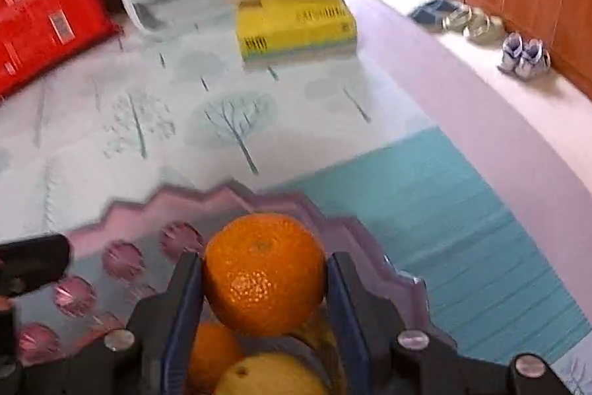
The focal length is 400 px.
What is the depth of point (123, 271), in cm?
25.0
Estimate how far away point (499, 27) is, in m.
1.668
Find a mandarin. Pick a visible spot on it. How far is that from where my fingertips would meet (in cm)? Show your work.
Where the fingertips would meet: pixel (266, 268), depth: about 12.9 cm
Mandarin: pixel (265, 272), depth: about 10.4 cm
Forward = object depth - fingertip depth = 10.4 - 12.9 = -2.5 cm
Right of the fingertips: about 0.0 cm
Down from the fingertips: about -0.6 cm
Straight-line distance = sqrt(forward^2 + right^2 + down^2) = sqrt((-2.5)^2 + 0.0^2 + (-0.6)^2) = 2.6 cm
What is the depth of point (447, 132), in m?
0.341
